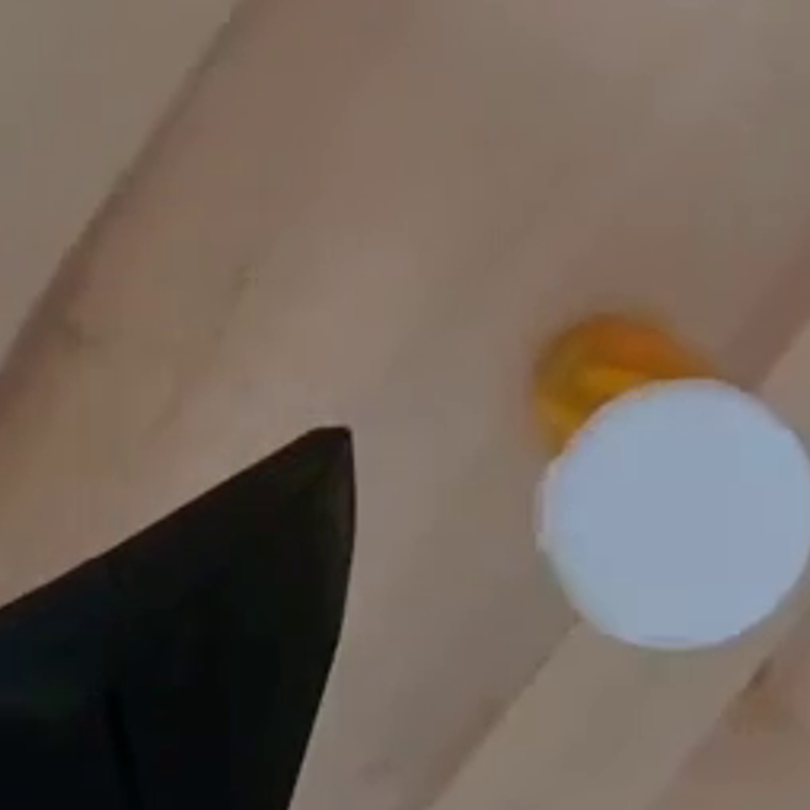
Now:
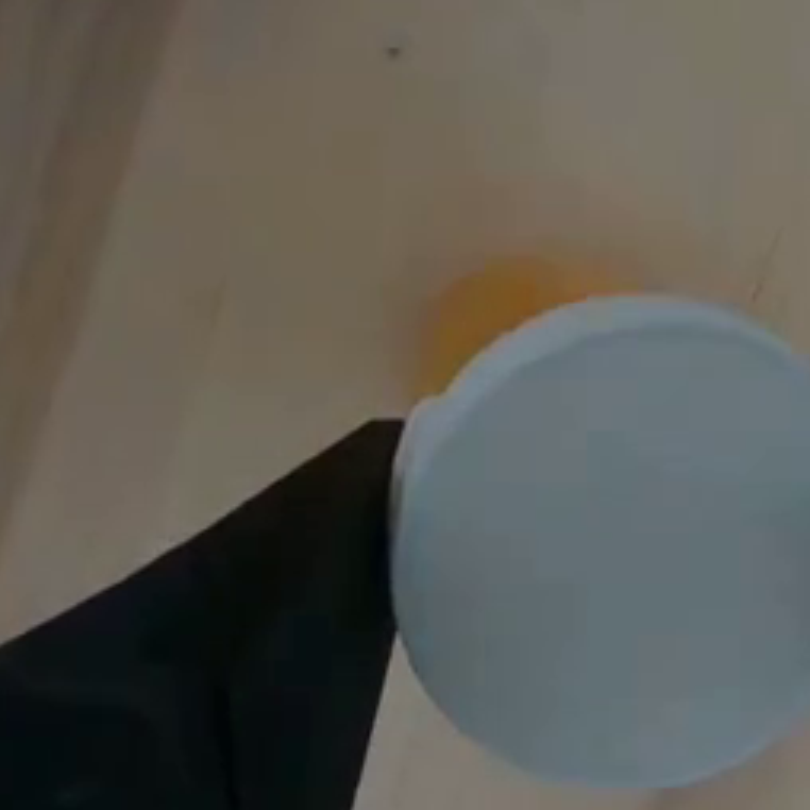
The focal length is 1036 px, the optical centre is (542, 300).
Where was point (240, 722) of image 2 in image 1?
on the gripper
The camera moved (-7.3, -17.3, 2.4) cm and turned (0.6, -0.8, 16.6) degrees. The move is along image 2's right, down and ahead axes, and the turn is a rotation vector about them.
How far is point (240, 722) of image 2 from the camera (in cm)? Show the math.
In image 1: it moves with the camera, so can't triangulate
Depth ≈ 6.1 cm
